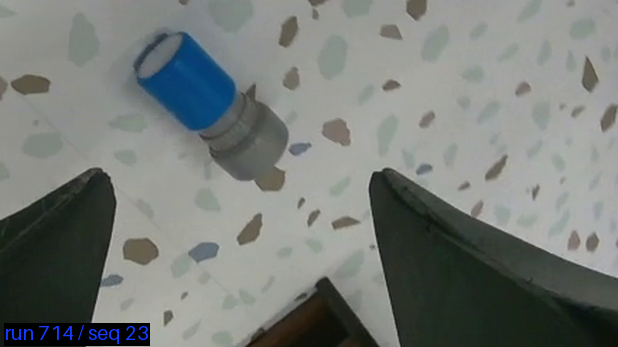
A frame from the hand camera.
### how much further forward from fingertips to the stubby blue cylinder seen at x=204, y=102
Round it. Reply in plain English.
The stubby blue cylinder seen at x=204, y=102 is 6 cm ahead.

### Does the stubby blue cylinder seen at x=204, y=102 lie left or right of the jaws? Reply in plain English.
Easy: left.

